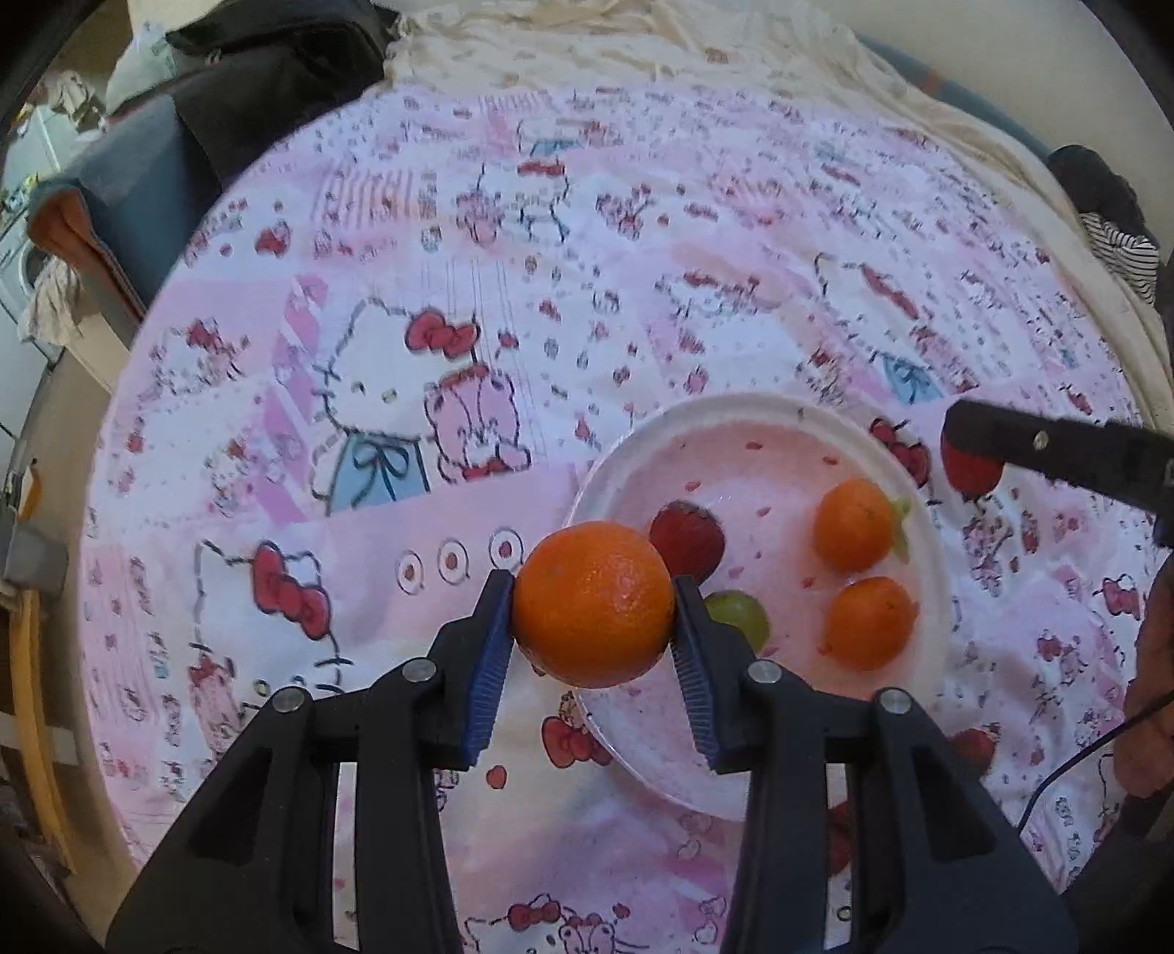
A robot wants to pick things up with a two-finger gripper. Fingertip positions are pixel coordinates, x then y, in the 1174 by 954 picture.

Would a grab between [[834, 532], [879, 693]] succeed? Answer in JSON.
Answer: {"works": false, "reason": "blocked"}

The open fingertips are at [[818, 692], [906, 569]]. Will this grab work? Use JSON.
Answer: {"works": true}

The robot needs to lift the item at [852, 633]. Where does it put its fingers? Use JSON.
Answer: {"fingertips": [[828, 591], [903, 652]]}

